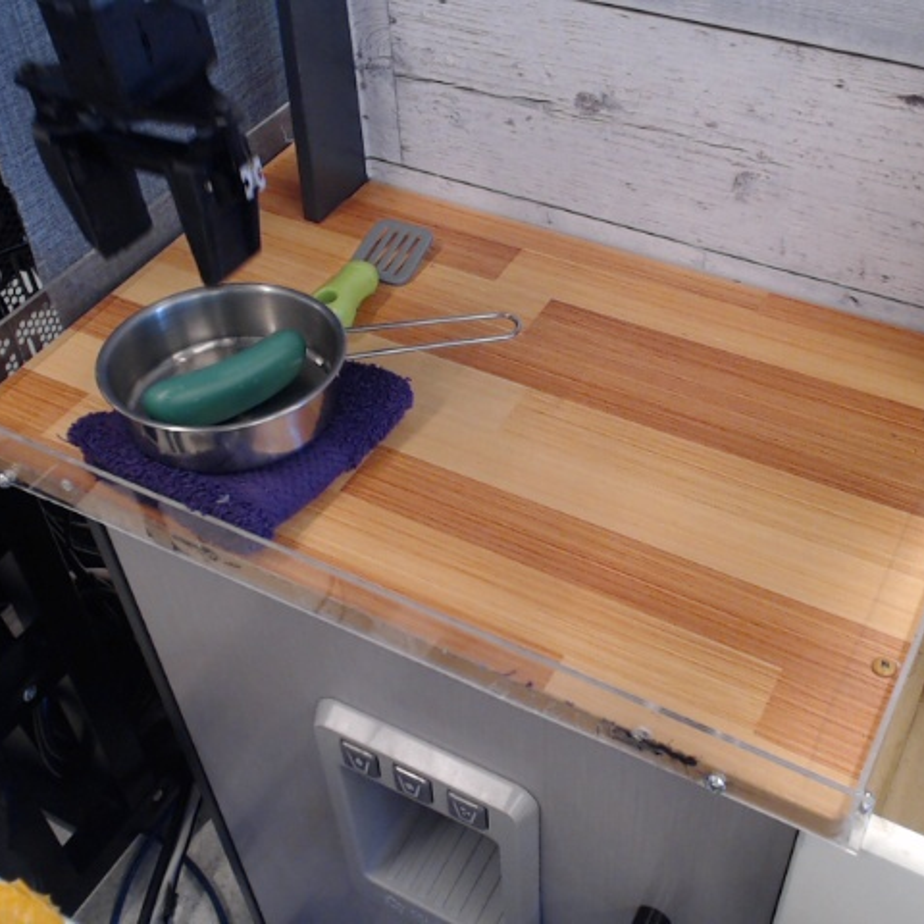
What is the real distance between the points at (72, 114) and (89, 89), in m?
0.036
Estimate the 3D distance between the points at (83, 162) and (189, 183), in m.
0.063
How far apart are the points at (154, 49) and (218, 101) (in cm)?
2.8
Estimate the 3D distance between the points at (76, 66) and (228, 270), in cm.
8.2
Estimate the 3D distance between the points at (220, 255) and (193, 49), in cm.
7.0
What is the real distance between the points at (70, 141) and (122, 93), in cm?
4.7
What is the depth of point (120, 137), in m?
0.415
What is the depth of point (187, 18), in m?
0.397
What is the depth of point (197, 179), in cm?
38.8
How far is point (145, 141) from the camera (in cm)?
41.1
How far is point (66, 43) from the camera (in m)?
0.381
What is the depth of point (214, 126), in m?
0.378
